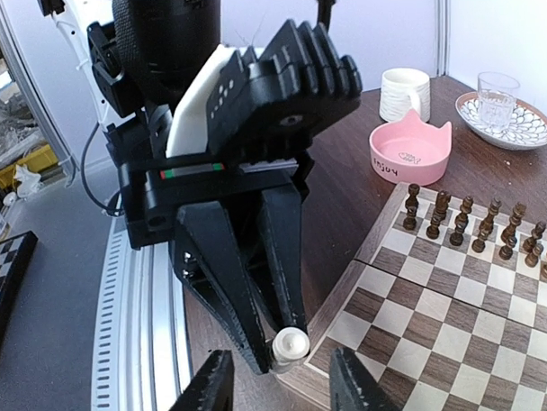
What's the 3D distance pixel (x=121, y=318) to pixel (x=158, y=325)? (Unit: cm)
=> 5.9 cm
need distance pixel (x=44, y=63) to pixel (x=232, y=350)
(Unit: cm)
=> 66.3 cm
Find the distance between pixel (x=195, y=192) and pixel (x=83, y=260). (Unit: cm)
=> 40.7 cm
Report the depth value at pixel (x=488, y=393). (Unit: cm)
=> 17.6 cm
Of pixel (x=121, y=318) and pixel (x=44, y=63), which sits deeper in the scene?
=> pixel (x=44, y=63)
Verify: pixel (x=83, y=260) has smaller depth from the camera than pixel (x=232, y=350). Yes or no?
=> no
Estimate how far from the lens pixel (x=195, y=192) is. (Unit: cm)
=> 12.7 cm
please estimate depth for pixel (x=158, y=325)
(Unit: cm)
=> 31.7 cm
